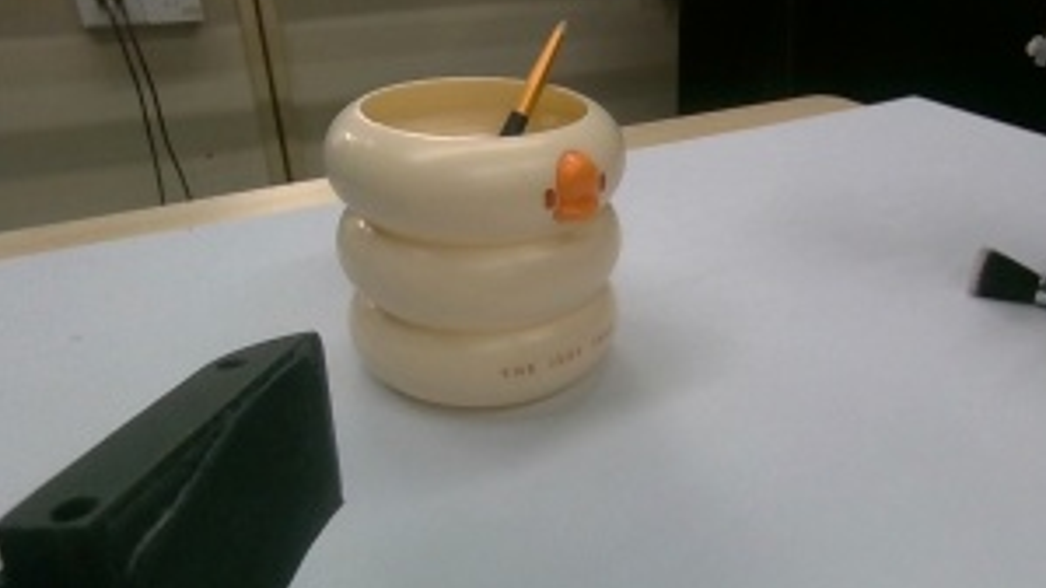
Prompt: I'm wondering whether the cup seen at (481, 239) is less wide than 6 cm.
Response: no

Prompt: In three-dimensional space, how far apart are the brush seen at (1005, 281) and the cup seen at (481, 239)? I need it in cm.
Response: It comes to 25.8 cm.

